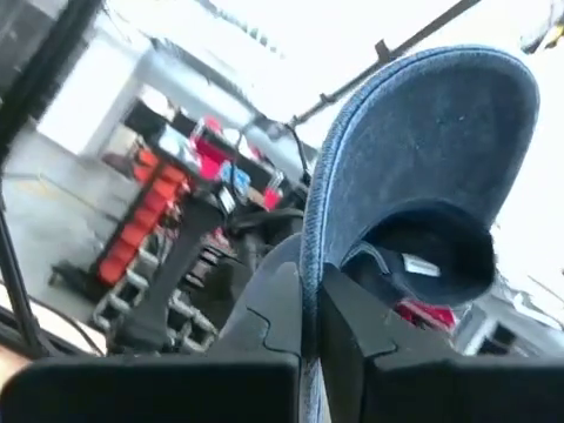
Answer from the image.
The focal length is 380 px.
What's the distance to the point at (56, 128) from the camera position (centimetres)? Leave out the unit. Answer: 553.2
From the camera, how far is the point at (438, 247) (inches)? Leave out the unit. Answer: 7.6
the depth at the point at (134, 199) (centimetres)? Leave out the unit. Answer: 267.8
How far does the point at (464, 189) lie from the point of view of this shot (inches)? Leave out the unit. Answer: 7.4
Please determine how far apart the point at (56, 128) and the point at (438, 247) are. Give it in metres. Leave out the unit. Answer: 6.478
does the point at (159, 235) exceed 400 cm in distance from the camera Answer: No
